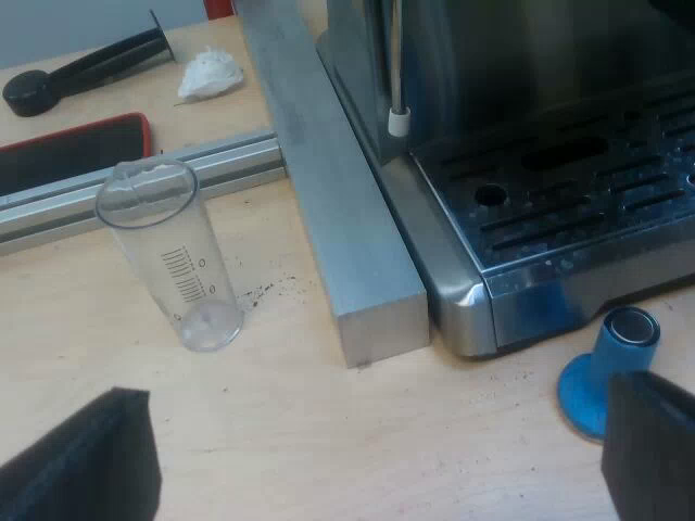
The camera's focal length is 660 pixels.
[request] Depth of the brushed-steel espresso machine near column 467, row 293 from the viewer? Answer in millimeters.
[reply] ~350 mm
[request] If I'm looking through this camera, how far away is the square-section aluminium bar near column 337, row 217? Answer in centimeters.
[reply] ~40.5 cm
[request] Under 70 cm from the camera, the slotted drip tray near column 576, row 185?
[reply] yes
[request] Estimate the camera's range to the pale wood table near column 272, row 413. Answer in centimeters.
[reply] ~37.8 cm
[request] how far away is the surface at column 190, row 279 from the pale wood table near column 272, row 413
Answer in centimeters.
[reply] ~8.9 cm
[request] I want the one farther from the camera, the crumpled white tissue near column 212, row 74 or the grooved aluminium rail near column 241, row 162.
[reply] the crumpled white tissue
